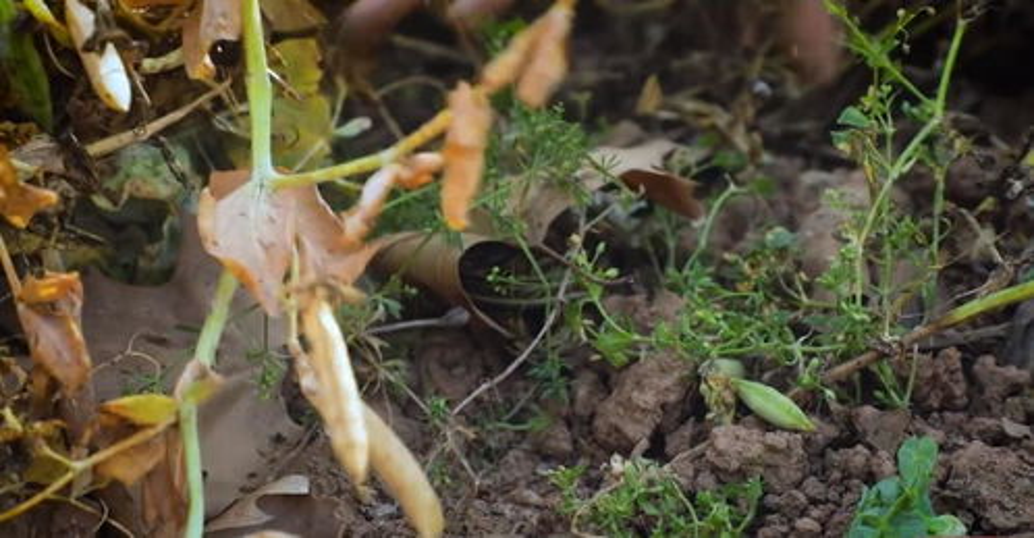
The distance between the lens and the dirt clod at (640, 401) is 0.92 m.
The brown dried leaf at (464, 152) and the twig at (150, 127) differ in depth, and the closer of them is the brown dried leaf.
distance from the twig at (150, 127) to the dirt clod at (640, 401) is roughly 0.22 m
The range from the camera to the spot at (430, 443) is 0.94 m.
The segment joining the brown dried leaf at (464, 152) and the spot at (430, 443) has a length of 0.19 m.
